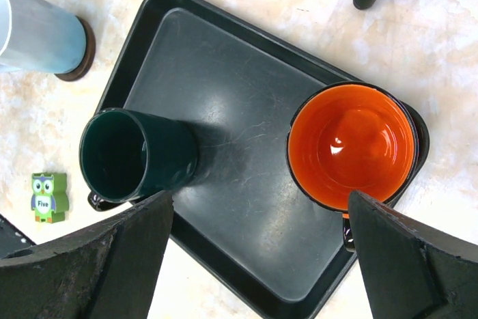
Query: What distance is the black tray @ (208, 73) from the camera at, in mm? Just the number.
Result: 334
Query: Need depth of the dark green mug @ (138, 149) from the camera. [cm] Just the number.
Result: 34.9
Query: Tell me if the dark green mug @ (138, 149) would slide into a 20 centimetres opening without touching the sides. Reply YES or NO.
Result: YES
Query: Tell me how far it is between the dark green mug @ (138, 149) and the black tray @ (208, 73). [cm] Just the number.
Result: 12.3
